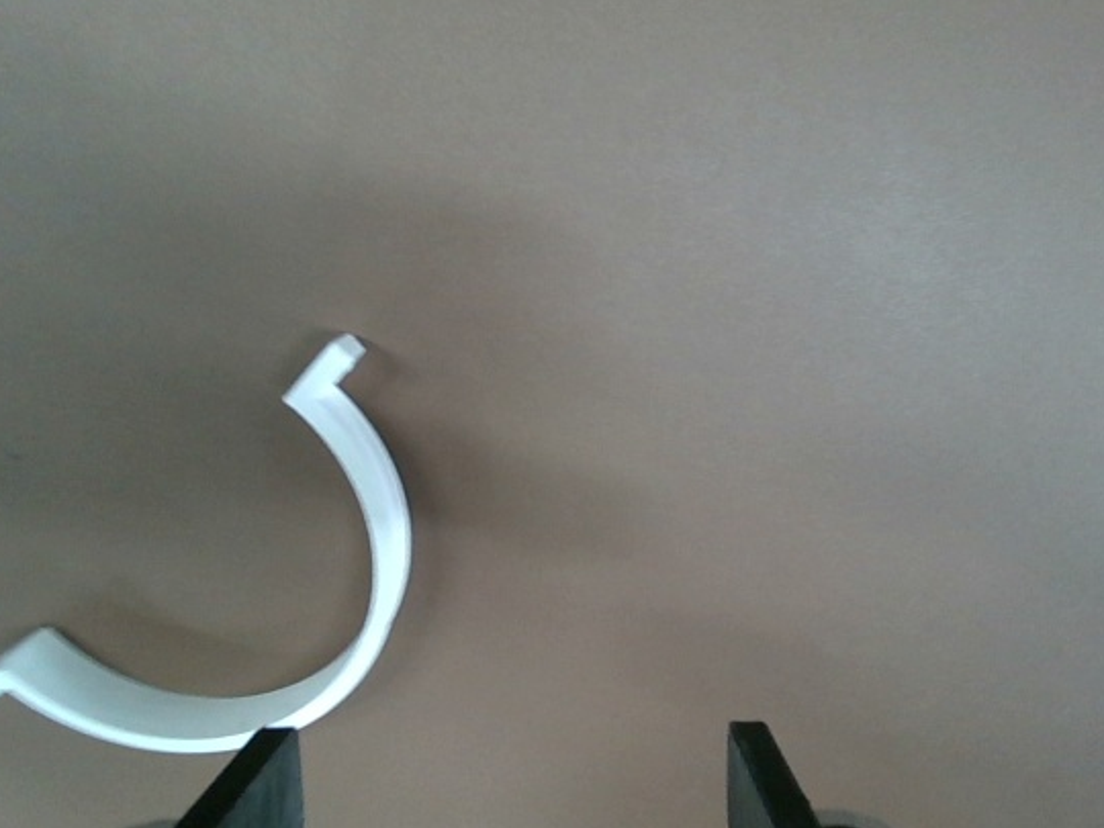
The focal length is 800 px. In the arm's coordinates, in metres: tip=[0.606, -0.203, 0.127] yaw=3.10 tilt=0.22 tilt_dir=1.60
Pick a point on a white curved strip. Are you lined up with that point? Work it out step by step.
White curved strip: at (66, 685)
Where the gripper would land: (532, 507)
Offset right in the picture ≈ -0.176 m
Offset up in the picture ≈ -0.061 m
Picture right, in the arm's axes = (cos(yaw), sin(yaw)) = (cos(3.10), sin(3.10)) = (-0.999, 0.042)
Picture up, in the arm's axes = (-sin(yaw), cos(yaw)) = (-0.042, -0.999)
Move = offset right × picture right + offset up × picture up = -0.176 × (-0.999, 0.042) + (-0.061) × (-0.042, -0.999) = (0.178, 0.054) m
Goal = tip + move = (0.606, -0.203) + (0.178, 0.054) = (0.784, -0.149) m
Distance to move = √(0.178² + 0.054²) = 0.186 m
Lined up (within 0.02 m)? 0.186 ≥ 0.02, so no
